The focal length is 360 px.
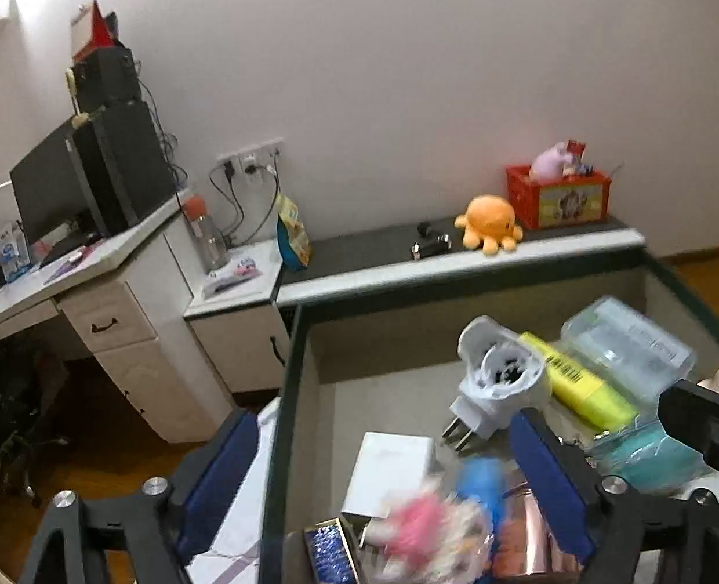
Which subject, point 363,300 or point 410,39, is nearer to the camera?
point 363,300

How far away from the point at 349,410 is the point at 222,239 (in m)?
1.118

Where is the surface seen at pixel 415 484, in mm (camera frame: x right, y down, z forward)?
(26, 92, 152)

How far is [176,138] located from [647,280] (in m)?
1.328

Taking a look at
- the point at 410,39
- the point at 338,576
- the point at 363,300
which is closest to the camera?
the point at 338,576

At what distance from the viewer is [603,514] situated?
0.166 feet

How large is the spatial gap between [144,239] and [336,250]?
60.9 centimetres

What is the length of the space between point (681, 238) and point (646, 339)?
1.827 meters

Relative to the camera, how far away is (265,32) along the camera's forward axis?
2.921ft

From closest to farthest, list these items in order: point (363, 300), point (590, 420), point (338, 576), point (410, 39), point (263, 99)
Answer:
point (338, 576) < point (590, 420) < point (363, 300) < point (410, 39) < point (263, 99)

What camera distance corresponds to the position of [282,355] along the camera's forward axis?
1.069 metres

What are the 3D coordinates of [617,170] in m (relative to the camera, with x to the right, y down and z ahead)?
(1.035, -0.519, 1.112)

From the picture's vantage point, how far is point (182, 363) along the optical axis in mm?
936

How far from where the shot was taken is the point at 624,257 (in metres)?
0.224

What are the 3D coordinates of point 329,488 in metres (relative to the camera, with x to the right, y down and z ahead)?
(-0.019, 0.110, 0.180)

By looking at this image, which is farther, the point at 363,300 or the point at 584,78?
the point at 584,78

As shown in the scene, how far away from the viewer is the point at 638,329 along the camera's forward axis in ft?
0.596

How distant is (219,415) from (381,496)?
3.509 feet

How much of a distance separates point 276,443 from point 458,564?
99 mm

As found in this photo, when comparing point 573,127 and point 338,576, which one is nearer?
point 338,576

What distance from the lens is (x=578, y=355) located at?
0.636 ft

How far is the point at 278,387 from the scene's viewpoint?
114.9 centimetres

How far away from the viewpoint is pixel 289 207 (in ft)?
3.614
